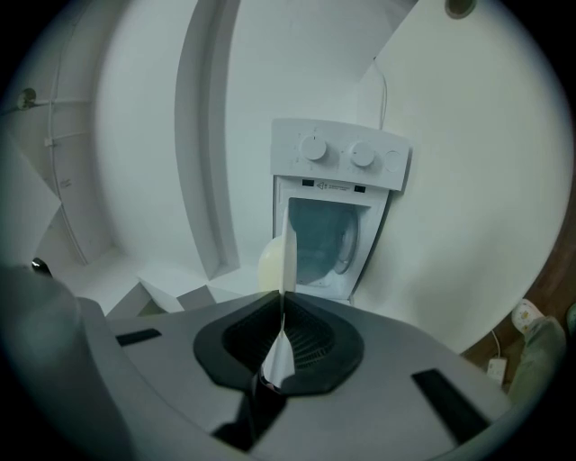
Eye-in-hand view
The range from the camera to the microwave near (338, 171) is 8.1 inches.
Judging by eye, point (242, 204) is 26.3 inches from the camera.
Of point (393, 121) and point (341, 129), the one with the larger depth is point (393, 121).
The photo places point (303, 116) at a depth of 18.1 inches.
Between the microwave near (338, 171) and point (393, 121), the distance is 8.8 inches.
Point (319, 154) is at a depth of 7.2 inches.
Point (389, 205) appears at a camera distance of 10.3 inches.
